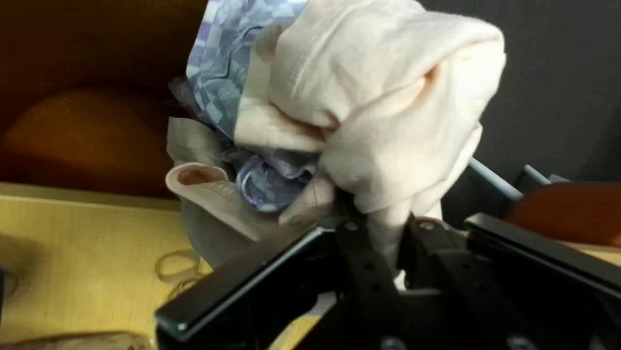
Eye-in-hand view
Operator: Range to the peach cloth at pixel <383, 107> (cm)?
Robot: 12.5
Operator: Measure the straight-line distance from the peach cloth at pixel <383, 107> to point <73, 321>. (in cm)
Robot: 42.8
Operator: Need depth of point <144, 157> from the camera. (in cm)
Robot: 64.2
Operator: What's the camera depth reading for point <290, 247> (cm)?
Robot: 11.4
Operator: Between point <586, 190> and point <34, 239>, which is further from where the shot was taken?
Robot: point <586, 190>
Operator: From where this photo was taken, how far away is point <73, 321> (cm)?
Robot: 38.7
